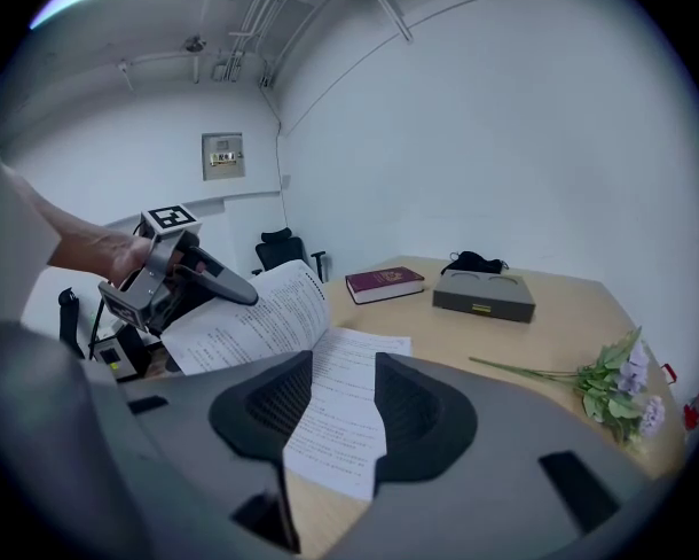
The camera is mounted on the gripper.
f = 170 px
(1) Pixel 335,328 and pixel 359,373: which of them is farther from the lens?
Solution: Pixel 335,328
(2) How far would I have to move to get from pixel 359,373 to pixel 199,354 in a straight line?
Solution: 207 mm
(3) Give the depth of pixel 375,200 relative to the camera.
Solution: 1015 mm
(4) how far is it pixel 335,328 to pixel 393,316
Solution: 146 mm
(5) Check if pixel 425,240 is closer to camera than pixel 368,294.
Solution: No
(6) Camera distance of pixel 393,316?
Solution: 409 mm
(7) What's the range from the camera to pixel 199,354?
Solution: 134 mm
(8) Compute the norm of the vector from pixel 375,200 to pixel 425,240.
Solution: 408 mm
